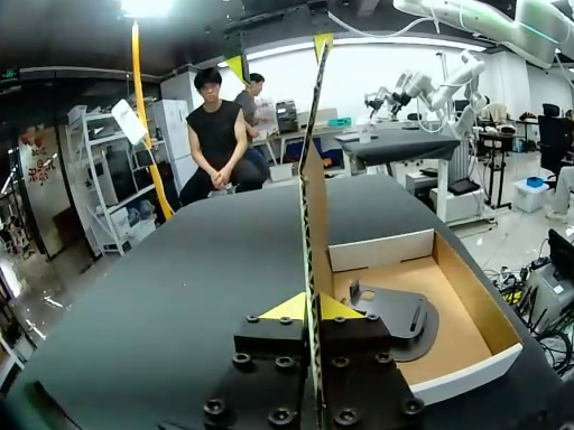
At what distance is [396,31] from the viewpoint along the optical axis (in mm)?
3253

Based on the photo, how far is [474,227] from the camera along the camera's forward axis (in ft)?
4.834

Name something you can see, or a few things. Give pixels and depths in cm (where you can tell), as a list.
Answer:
- lid (313, 170)
- stand (400, 317): 17.0 cm

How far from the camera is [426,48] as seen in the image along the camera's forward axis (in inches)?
135.10

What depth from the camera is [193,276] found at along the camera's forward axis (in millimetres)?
349

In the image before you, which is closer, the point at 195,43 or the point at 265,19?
the point at 265,19

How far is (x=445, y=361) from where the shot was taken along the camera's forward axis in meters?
0.131

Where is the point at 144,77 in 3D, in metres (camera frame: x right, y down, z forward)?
(-2.942, -2.660, 3.497)

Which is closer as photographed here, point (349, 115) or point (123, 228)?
point (123, 228)

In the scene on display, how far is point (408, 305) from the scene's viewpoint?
0.175 m

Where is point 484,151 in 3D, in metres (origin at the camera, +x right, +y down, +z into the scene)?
(3.497, -1.135, 3.026)

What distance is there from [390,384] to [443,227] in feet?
1.119

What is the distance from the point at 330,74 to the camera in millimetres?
4016

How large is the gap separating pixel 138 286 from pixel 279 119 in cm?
430.6

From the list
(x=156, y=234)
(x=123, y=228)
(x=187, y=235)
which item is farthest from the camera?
(x=123, y=228)

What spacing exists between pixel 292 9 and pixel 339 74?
464.4 cm

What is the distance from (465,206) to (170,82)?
537.2 centimetres

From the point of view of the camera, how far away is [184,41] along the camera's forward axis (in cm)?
324.3
